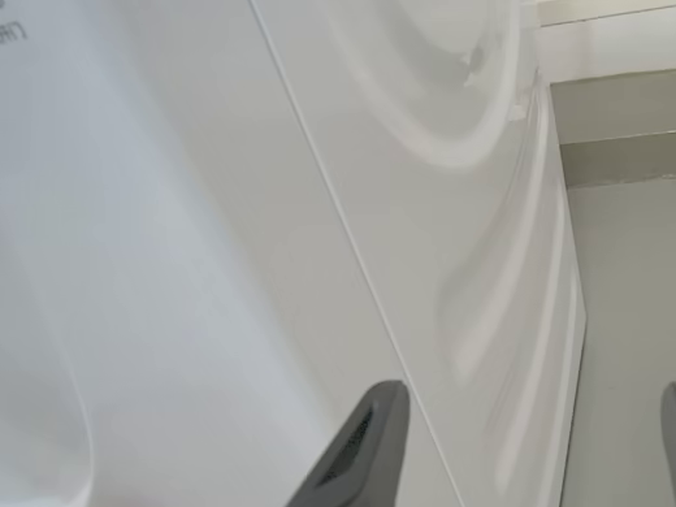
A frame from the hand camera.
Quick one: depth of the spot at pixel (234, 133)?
18.1cm
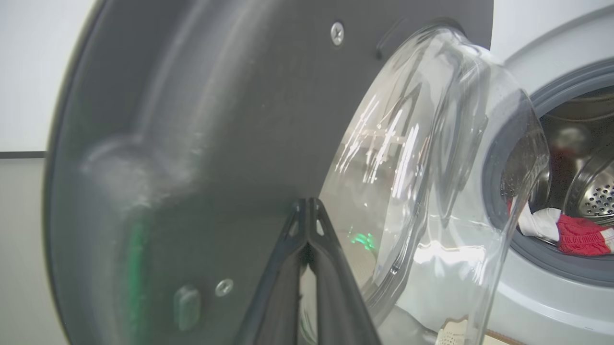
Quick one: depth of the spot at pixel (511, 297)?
40.9cm
